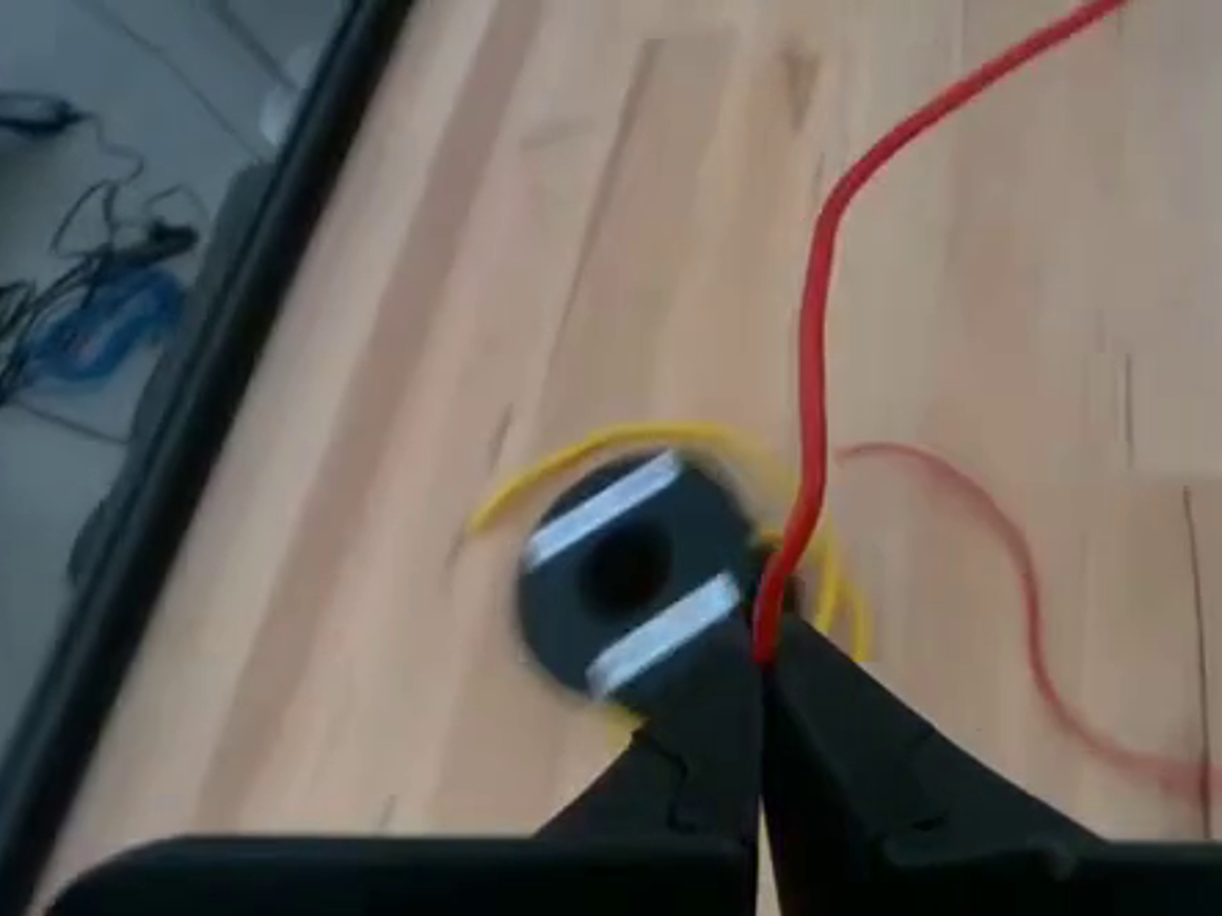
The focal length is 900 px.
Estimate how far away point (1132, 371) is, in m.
0.24
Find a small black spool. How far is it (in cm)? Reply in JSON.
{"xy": [638, 564], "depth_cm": 22.5}
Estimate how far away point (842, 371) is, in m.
0.27
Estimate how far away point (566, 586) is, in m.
0.23
